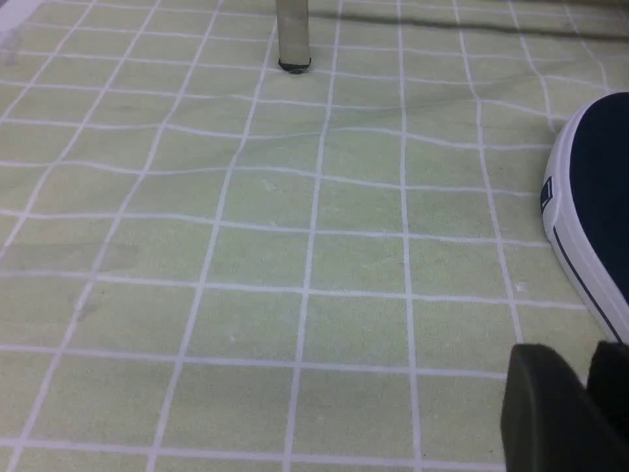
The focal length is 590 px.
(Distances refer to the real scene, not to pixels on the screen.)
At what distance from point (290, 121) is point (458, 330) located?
0.209m

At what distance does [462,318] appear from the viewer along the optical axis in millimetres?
288

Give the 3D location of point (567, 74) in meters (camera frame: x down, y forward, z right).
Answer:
(-0.132, 0.478, 0.207)

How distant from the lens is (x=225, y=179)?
0.360 meters

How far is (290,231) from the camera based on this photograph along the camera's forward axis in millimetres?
329

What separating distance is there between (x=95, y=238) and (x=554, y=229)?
0.810ft

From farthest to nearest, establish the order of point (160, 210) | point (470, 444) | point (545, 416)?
point (160, 210) > point (470, 444) > point (545, 416)

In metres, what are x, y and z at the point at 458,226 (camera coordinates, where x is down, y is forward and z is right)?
(-0.005, 0.334, 0.082)

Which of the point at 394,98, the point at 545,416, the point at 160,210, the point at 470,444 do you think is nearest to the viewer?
the point at 545,416

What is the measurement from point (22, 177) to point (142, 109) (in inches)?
3.85

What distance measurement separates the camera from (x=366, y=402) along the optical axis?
25.5 centimetres

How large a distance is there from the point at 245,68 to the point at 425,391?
313 mm

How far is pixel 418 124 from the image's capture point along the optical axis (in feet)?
1.343

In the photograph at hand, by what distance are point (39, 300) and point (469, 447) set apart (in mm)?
211

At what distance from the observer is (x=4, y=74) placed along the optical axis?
0.456m

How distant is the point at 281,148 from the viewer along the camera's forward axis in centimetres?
38.5

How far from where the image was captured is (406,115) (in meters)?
0.421

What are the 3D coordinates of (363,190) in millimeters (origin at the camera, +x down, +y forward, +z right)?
(-28, 356, 30)

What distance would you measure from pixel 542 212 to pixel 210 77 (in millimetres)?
269

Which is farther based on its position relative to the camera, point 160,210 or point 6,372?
point 160,210

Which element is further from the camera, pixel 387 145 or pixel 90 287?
pixel 387 145

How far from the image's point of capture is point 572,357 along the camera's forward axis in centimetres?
27.3

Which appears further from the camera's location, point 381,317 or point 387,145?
point 387,145
